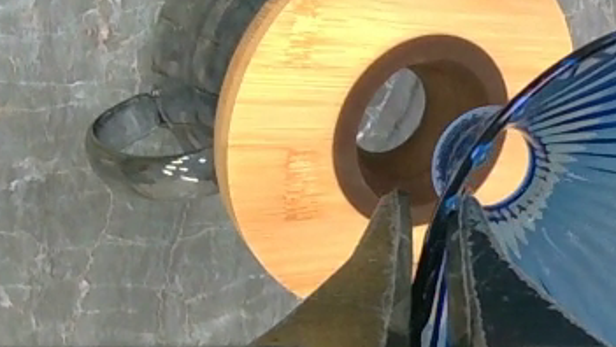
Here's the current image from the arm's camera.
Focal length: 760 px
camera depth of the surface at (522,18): 22.3 cm
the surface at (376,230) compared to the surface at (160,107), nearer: the surface at (376,230)
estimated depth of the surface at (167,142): 29.0 cm
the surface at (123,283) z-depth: 32.4 cm
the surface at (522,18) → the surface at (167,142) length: 13.8 cm
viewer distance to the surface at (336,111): 20.9 cm
